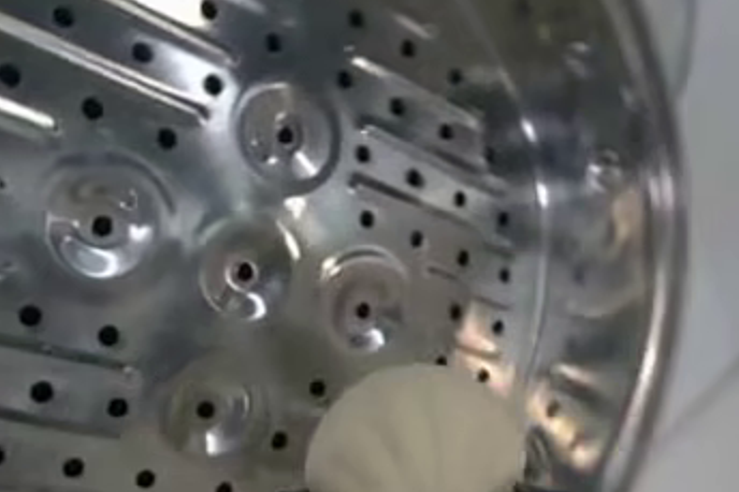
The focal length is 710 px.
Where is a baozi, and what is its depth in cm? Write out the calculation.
Pixel: (411, 467)
Endpoints: (306, 467), (523, 467)
Apparent size = 523 - 306 = 217 px
Physical size ≈ 7.1 cm
Depth = focal length × physical size / apparent size = 710 × 7.1 / 217 = 23.2 cm
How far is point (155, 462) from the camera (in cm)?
24.8
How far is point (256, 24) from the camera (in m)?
0.250
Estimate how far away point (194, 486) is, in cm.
25.6
